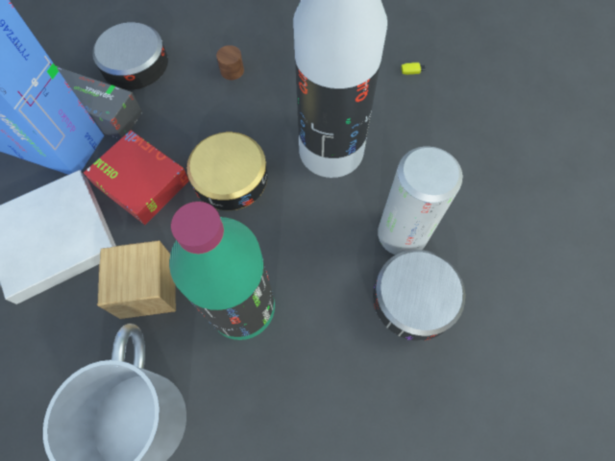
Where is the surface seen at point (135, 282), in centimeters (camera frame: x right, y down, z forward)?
(-15.7, 4.8, 42.4)

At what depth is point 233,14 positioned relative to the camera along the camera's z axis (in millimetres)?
635

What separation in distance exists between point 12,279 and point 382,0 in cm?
57.2

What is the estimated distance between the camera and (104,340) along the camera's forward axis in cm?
45.9

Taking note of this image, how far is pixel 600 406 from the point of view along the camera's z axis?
0.431 m

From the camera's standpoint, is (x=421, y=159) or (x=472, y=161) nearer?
(x=421, y=159)

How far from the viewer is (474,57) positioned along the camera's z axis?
23.65 inches

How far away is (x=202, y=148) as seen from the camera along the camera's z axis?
0.507 meters

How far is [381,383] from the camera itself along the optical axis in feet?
1.446

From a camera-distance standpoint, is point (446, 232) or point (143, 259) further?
point (446, 232)

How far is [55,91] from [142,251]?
0.186m

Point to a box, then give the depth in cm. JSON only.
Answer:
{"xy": [137, 177], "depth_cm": 50.1}

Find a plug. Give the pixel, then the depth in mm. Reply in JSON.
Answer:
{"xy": [412, 68], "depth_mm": 583}

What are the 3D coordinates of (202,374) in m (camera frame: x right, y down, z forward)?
(-0.101, 0.138, 0.446)

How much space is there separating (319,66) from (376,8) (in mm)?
61

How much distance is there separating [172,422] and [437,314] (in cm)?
25.2

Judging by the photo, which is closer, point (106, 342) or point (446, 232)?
point (106, 342)

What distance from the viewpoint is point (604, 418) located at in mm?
427

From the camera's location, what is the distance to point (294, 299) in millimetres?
474
